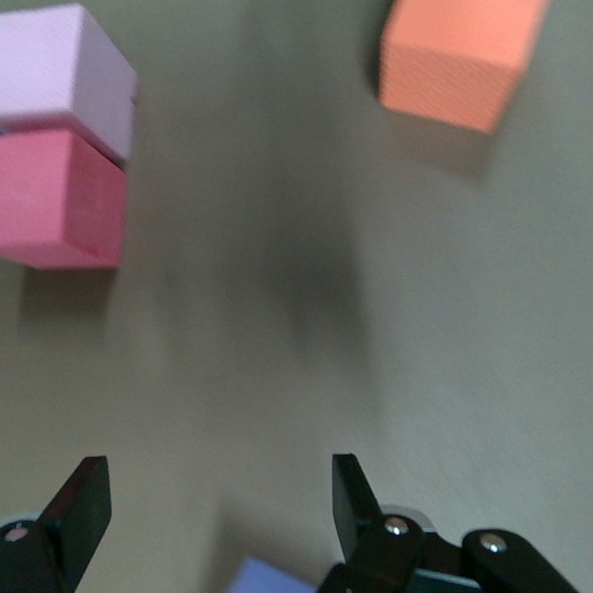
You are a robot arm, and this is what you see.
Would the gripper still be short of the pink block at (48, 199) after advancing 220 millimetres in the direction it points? No
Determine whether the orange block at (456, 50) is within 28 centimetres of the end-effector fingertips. Yes
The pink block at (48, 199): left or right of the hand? The pink block at (48, 199) is positioned to the gripper's left.
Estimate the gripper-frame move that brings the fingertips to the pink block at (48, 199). In the end effector's own frame, reaching the pink block at (48, 199) takes a move of 91 millimetres to the left, 98 millimetres up and 90 millimetres forward.
